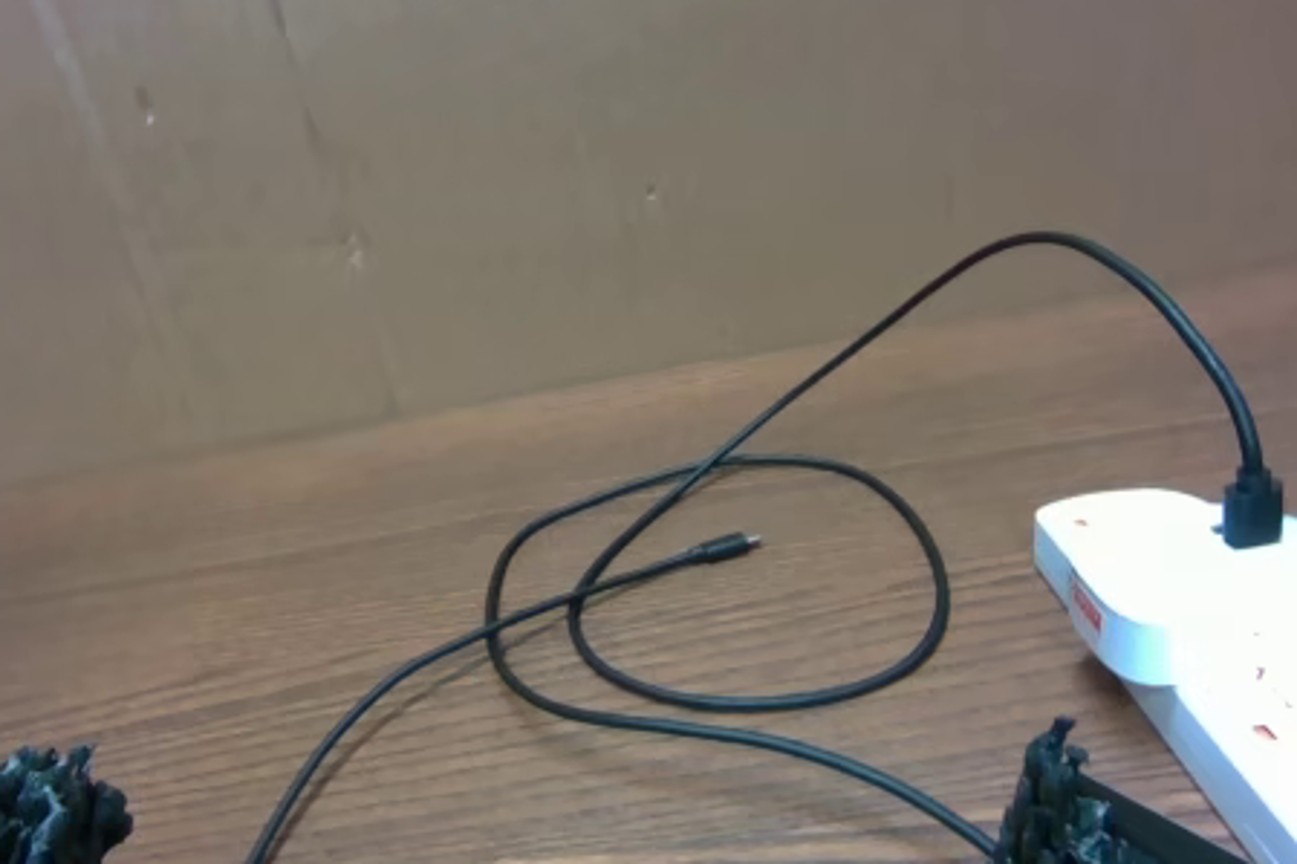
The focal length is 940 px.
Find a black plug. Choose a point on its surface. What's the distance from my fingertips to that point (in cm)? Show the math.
Where the fingertips would meet: at (552, 806), depth: about 9.5 cm
Black plug: at (1252, 495), depth: about 26.8 cm
Forward = object depth - fingertip depth = 26.8 - 9.5 = 17.3 cm
Right of the fingertips: about 20.1 cm
Down from the fingertips: about -2.5 cm
Total distance = sqrt(forward^2 + right^2 + down^2) = sqrt(17.3^2 + 20.1^2 + (-2.5)^2) = 26.6 cm
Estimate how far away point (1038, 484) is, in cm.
41.9
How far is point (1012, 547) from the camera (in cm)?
38.5
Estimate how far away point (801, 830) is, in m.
0.29
